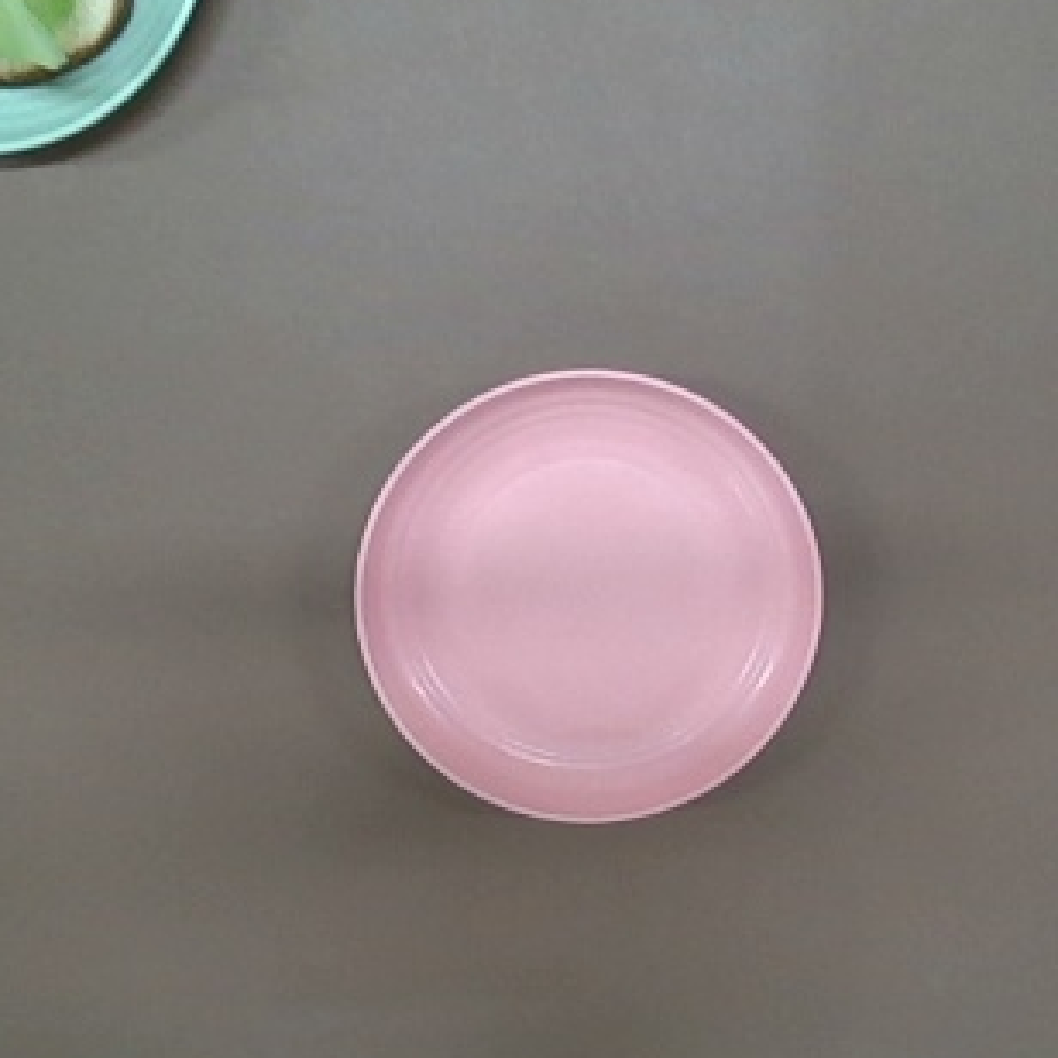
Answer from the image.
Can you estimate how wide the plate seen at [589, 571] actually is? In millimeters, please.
197
